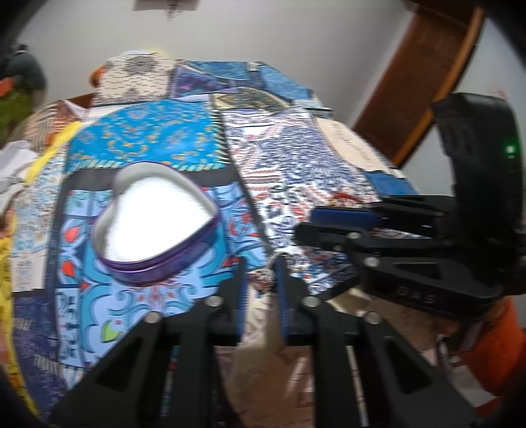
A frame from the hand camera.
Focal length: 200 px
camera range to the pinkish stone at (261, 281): 12 centimeters
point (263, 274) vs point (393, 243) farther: Point (263, 274)
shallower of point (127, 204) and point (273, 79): Point (127, 204)
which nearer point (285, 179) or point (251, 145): Point (285, 179)
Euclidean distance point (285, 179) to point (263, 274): 10 centimeters
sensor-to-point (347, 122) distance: 208 centimeters
